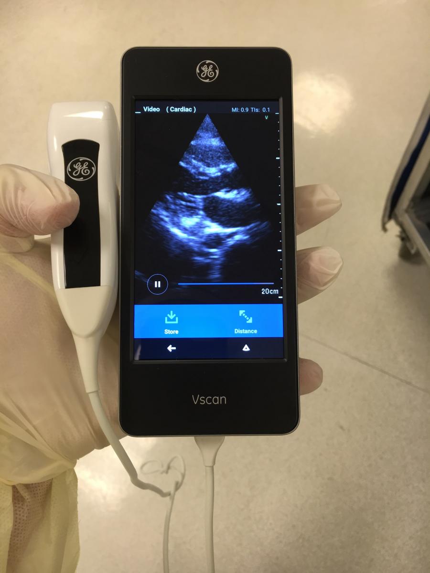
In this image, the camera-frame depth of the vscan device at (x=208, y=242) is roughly 25 centimetres.
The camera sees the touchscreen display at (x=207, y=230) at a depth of 25 centimetres.
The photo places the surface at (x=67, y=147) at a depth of 25 centimetres.
